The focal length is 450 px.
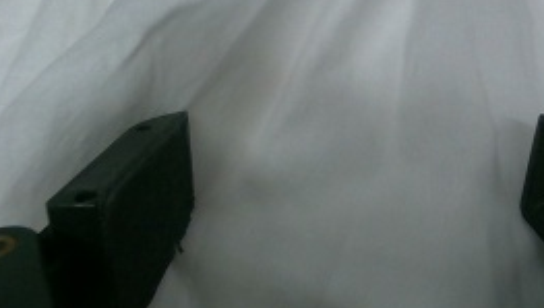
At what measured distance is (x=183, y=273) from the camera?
0.316 feet

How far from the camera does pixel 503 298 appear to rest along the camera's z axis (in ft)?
0.291

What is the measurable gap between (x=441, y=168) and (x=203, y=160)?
5.5 cm

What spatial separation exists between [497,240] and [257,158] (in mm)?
55

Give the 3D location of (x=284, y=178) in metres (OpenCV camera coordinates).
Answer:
(0.003, 0.005, 0.101)

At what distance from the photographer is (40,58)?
129mm

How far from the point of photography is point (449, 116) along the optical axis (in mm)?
104

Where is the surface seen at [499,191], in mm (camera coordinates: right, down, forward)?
(50, 8, 95)

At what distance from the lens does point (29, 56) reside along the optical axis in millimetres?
129

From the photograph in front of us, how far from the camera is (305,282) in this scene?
0.093 meters

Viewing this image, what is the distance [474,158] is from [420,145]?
0.012 meters

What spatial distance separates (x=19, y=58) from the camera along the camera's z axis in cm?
12.9

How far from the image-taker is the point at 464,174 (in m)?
0.097

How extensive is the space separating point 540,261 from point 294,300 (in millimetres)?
51

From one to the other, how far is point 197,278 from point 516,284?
65mm

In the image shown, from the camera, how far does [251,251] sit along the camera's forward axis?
0.316ft

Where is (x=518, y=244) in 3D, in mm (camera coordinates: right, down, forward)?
(52, 19, 91)
